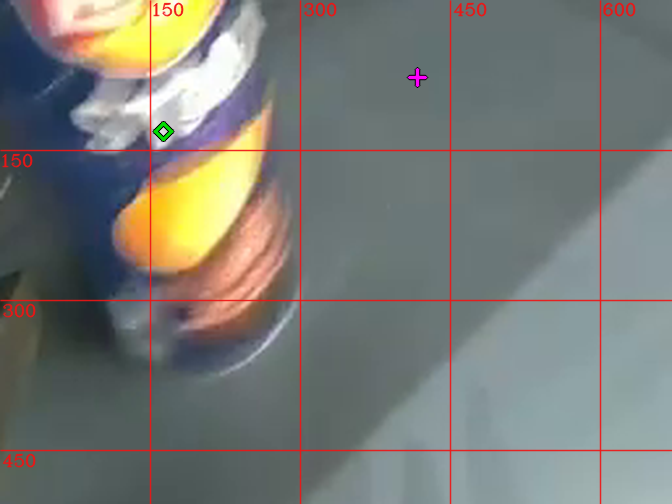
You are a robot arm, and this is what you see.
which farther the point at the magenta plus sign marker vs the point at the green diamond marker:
The point at the magenta plus sign marker
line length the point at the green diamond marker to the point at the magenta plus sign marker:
18.3 cm
